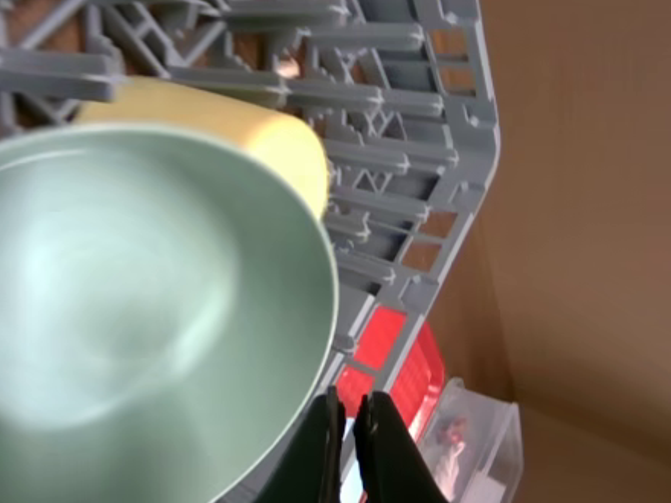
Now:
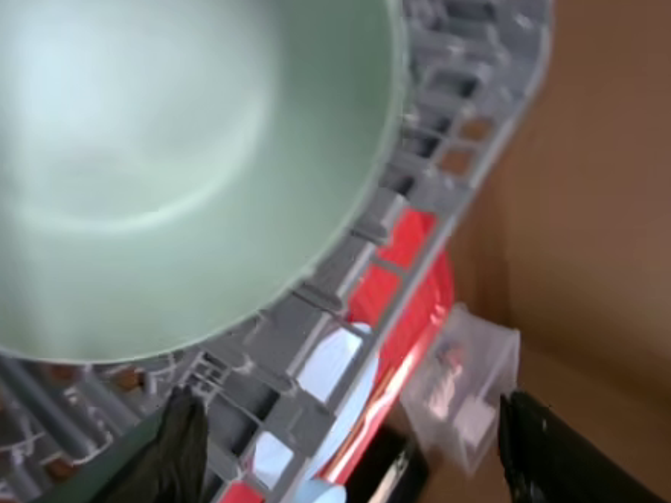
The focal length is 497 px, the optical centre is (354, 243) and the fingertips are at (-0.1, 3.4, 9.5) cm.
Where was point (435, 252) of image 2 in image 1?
[408, 349]
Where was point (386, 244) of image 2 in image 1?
[356, 350]
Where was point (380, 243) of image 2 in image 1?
[348, 353]
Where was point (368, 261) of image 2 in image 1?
[340, 367]
